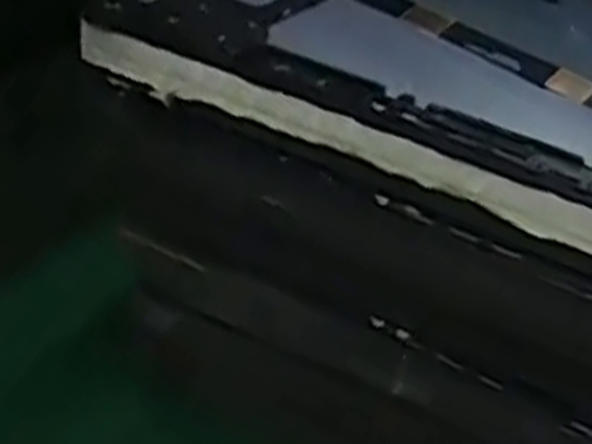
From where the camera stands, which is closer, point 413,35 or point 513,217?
point 513,217

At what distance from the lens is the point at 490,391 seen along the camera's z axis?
0.340 meters

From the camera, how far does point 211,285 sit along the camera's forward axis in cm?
39.5

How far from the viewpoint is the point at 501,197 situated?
0.294 m

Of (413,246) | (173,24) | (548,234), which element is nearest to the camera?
(548,234)

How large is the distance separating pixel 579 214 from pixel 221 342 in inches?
6.78

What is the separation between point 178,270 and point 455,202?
0.132 m

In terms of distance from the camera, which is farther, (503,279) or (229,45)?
(229,45)

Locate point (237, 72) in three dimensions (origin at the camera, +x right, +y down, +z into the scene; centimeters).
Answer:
(-1.8, -4.7, 33.7)

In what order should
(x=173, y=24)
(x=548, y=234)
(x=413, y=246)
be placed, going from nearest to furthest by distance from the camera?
(x=548, y=234)
(x=413, y=246)
(x=173, y=24)

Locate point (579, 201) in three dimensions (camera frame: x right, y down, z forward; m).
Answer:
(0.077, -0.006, 0.279)

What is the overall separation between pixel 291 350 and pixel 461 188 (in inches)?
4.54

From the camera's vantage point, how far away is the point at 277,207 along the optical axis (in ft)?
1.143

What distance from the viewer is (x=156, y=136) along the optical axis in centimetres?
37.3

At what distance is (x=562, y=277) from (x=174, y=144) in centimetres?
14.6

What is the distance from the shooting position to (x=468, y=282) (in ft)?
1.020

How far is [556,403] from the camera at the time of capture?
0.328 metres

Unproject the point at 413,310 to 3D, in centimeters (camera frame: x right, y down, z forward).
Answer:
(3.8, 2.9, 34.0)

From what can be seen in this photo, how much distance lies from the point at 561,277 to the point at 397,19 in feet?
0.397

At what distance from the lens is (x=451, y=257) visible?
0.311 meters

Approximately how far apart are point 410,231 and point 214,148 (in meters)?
0.079

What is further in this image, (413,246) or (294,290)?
(294,290)

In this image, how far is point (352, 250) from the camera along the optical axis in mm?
336
